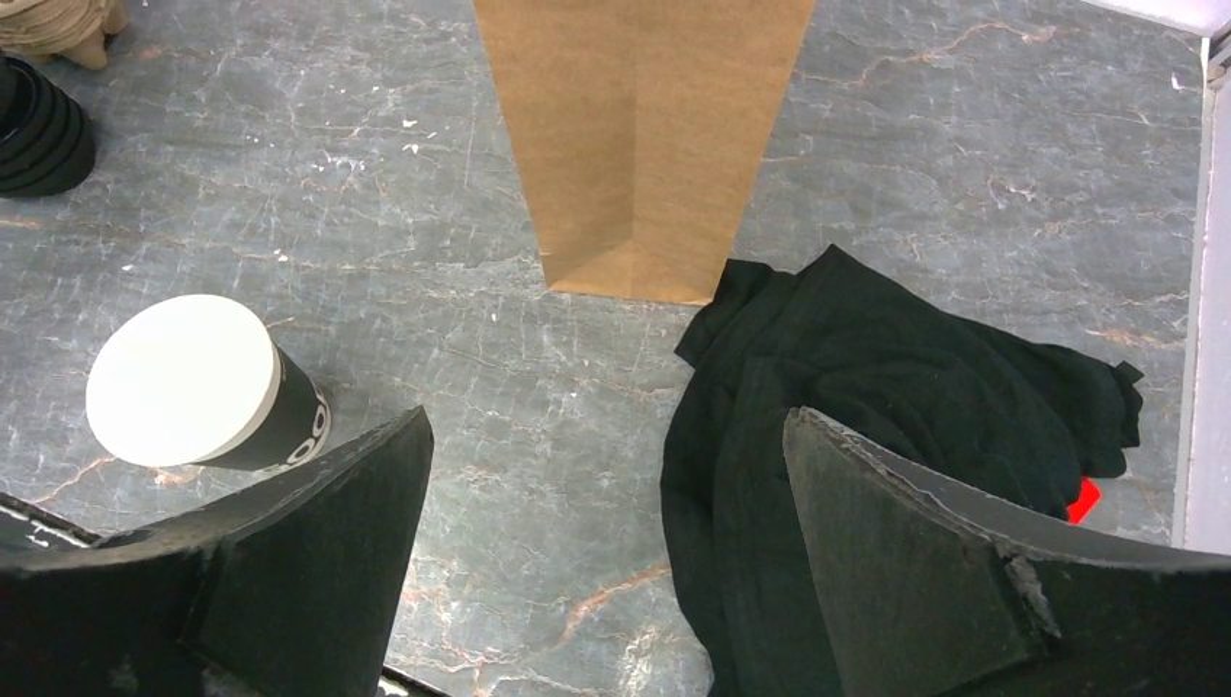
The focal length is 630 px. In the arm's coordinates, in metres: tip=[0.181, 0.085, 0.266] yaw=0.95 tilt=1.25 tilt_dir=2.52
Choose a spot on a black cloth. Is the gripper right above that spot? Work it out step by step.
Black cloth: pixel (989, 405)
Going straight down, the gripper lands at: (604, 523)
Error right in the picture ≈ 0.214 m
Error up in the picture ≈ 0.057 m
Picture right, in the arm's axes = (cos(yaw), sin(yaw)) = (cos(0.95), sin(0.95)) = (0.582, 0.813)
Picture up, in the arm's axes = (-sin(yaw), cos(yaw)) = (-0.813, 0.582)
Move = error right × picture right + error up × picture up = 0.214 × (0.582, 0.813) + 0.057 × (-0.813, 0.582) = (0.078, 0.207) m
New position = tip + move = (0.181, 0.085) + (0.078, 0.207) = (0.259, 0.292) m
Length of the move = √(0.078² + 0.207²) = 0.221 m
Lined up (within 0.02 m)? 0.221 ≥ 0.02, so no
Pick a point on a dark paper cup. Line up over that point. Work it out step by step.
Dark paper cup: pixel (202, 398)
Going straight down, the gripper lands at: (604, 523)
Error right in the picture ≈ -0.198 m
Error up in the picture ≈ 0.048 m
Picture right, in the arm's axes = (cos(yaw), sin(yaw)) = (cos(0.95), sin(0.95)) = (0.582, 0.813)
Picture up, in the arm's axes = (-sin(yaw), cos(yaw)) = (-0.813, 0.582)
Move = error right × picture right + error up × picture up = -0.198 × (0.582, 0.813) + 0.048 × (-0.813, 0.582) = (-0.154, -0.133) m
New position = tip + move = (0.181, 0.085) + (-0.154, -0.133) = (0.027, -0.048) m
Length of the move = √((-0.154)² + (-0.133)²) = 0.203 m
Lined up before the move (within 0.02 m)? 0.203 ≥ 0.02, so no
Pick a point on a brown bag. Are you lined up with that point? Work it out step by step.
Brown bag: pixel (639, 80)
Going straight down, the gripper lands at: (604, 523)
Error right in the picture ≈ 0.013 m
Error up in the picture ≈ 0.158 m
Picture right, in the arm's axes = (cos(yaw), sin(yaw)) = (cos(0.95), sin(0.95)) = (0.582, 0.813)
Picture up, in the arm's axes = (-sin(yaw), cos(yaw)) = (-0.813, 0.582)
Move = error right × picture right + error up × picture up = 0.013 × (0.582, 0.813) + 0.158 × (-0.813, 0.582) = (-0.121, 0.103) m
New position = tip + move = (0.181, 0.085) + (-0.121, 0.103) = (0.060, 0.188) m
Length of the move = √((-0.121)² + 0.103²) = 0.159 m
Lined up (within 0.02 m)? 0.159 ≥ 0.02, so no
